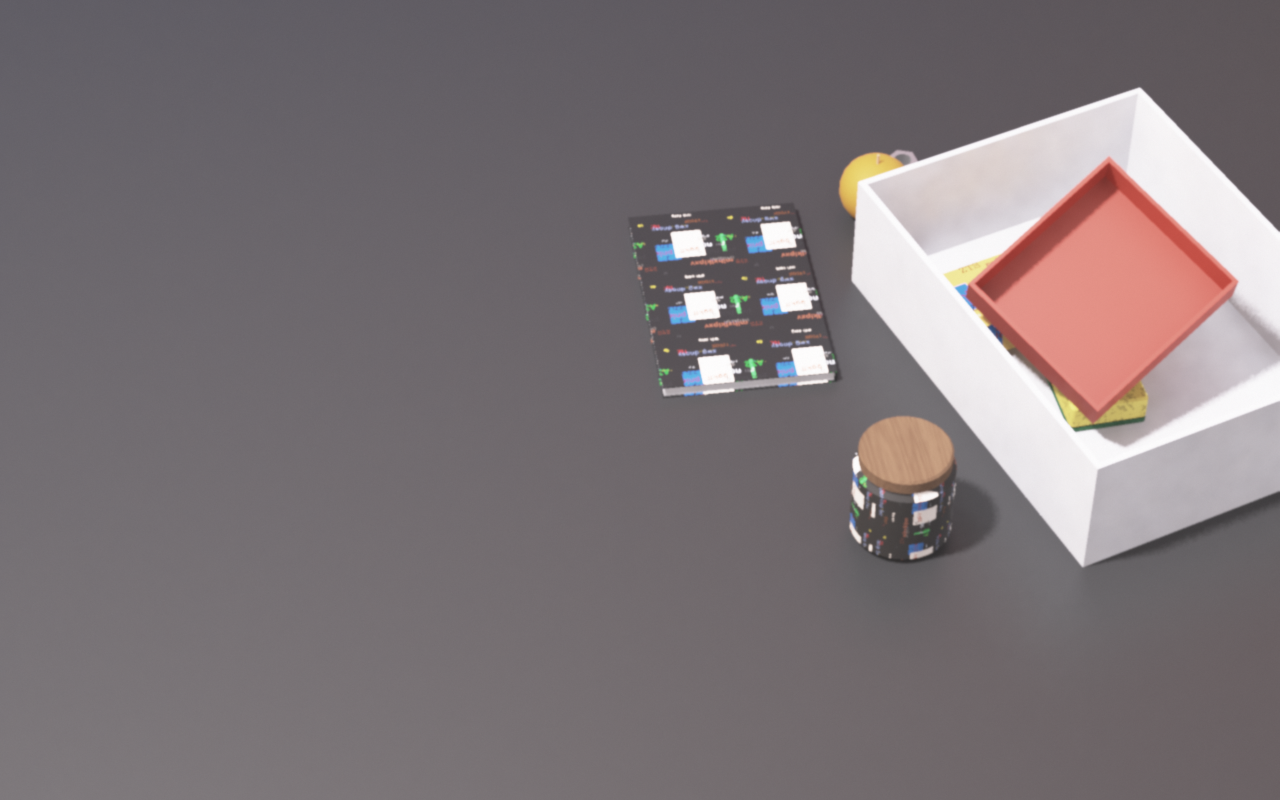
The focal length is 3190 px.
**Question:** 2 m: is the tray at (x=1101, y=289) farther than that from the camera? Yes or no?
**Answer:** yes

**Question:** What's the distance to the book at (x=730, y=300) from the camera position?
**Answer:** 2.92 m

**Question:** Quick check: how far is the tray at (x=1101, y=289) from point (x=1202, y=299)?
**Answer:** 0.09 m

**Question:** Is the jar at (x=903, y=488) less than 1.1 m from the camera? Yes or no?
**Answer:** no

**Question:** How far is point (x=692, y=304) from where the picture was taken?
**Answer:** 2.92 m

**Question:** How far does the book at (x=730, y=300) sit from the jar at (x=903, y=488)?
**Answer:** 0.35 m

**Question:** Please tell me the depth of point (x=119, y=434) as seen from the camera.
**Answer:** 2.81 m

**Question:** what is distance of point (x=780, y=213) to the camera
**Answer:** 3.00 m

